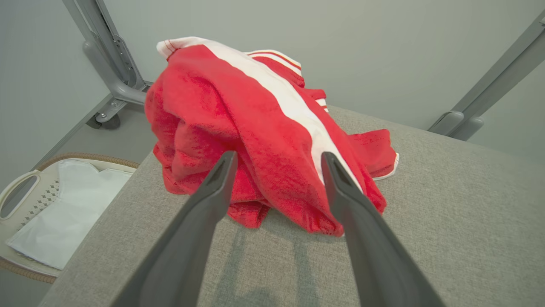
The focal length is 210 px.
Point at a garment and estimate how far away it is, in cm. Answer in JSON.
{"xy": [255, 132], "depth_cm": 11.9}
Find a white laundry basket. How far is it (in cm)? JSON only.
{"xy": [45, 201], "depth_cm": 44.7}
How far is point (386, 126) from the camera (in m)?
0.287
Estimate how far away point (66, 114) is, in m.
0.545
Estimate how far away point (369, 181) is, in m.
0.157
